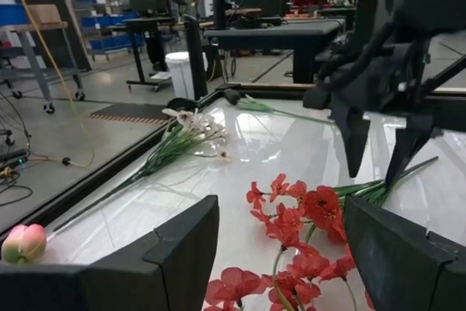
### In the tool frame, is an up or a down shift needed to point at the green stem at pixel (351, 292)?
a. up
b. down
b

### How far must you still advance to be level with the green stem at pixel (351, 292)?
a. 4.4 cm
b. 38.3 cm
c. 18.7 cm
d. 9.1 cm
d

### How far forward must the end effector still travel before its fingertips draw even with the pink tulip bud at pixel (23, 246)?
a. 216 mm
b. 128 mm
b

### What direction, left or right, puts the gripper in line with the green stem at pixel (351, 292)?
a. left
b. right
b

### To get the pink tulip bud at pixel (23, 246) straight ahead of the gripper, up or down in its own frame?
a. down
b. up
a

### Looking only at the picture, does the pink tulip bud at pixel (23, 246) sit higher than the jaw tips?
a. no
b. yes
a

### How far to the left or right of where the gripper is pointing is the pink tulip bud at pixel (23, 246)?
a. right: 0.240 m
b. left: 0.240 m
b

